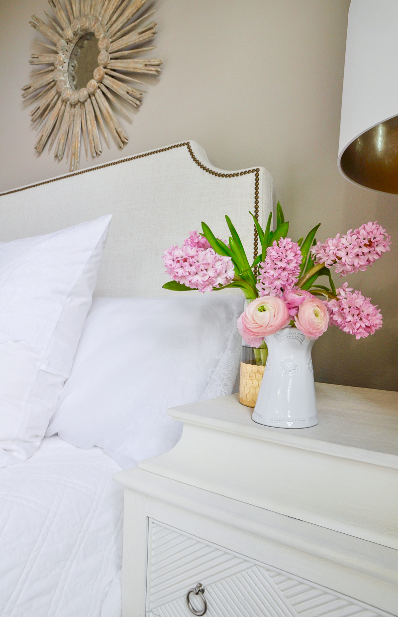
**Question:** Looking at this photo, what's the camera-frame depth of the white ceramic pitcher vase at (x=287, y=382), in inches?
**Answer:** Roughly 37.8 inches from the viewpoint.

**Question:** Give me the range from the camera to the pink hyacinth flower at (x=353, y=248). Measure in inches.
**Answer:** 38.1 inches or so.

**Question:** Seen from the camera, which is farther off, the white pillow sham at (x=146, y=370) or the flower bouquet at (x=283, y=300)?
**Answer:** The white pillow sham, it's more distant.

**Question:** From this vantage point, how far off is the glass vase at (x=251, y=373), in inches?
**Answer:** The depth is 43.3 inches.

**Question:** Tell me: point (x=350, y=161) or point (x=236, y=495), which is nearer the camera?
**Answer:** It's point (x=236, y=495).

